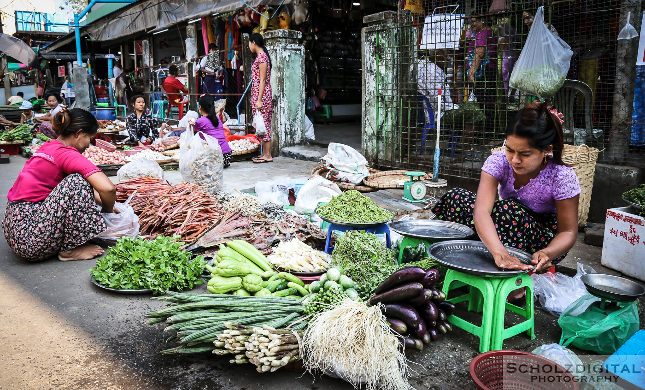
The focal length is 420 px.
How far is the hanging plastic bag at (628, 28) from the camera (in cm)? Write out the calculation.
Endpoints: (628, 11), (628, 39)
Real span ≈ 28.3 cm
Span in pixels = 39 - 11 = 28 px
Depth = focal length · real span / span in pixels = 420 · 28.3 / 28 = 424.5 cm
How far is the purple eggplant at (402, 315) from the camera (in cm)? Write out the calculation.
Endpoints: (384, 305), (419, 321)
Real span ≈ 19.7 cm
Span in pixels = √((419 - 384)² + (321 - 305)²) = 38 px
Depth = focal length · real span / span in pixels = 420 · 19.7 / 38 = 217.7 cm
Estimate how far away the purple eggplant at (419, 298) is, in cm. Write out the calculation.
Endpoints: (411, 305), (431, 290)
Real span ≈ 13.3 cm
Span in pixels = √((431 - 411)² + (305 - 290)²) = 25 px
Depth = focal length · real span / span in pixels = 420 · 13.3 / 25 = 223.4 cm
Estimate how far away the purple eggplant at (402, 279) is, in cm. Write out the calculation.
Endpoints: (375, 289), (425, 271)
Real span ≈ 28.7 cm
Span in pixels = √((425 - 375)² + (289 - 271)²) = 53 px
Depth = focal length · real span / span in pixels = 420 · 28.7 / 53 = 227.4 cm
